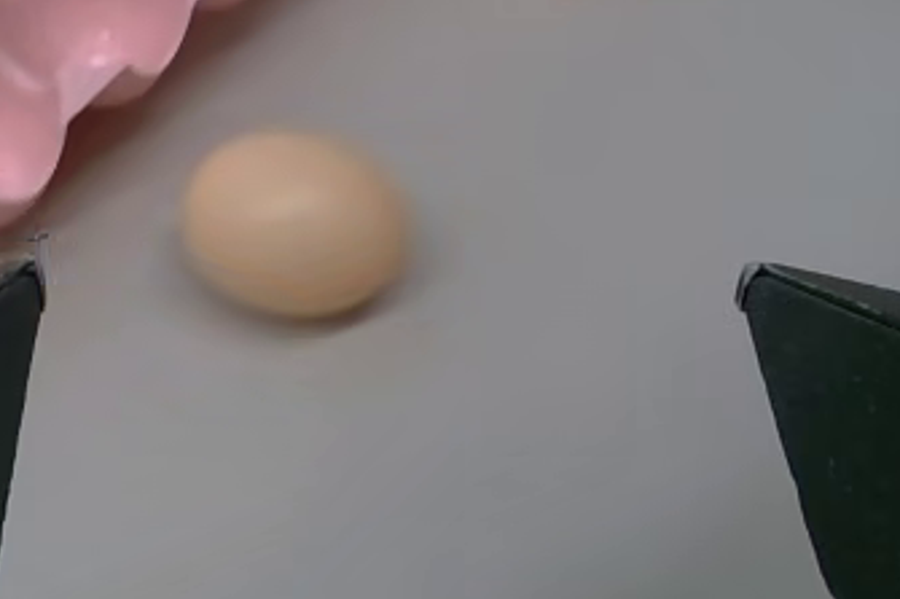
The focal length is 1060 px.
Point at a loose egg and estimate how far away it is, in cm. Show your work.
Location: (294, 218)
Edge pixels: (178, 225), (412, 225)
Apparent size = 412 - 178 = 234 px
Actual size ≈ 4.8 cm
Distance from the camera = focal length · actual size / apparent size = 1060 · 4.8 / 234 = 21.7 cm
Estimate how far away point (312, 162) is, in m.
0.216
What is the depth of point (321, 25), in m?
0.293
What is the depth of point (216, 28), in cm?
29.2
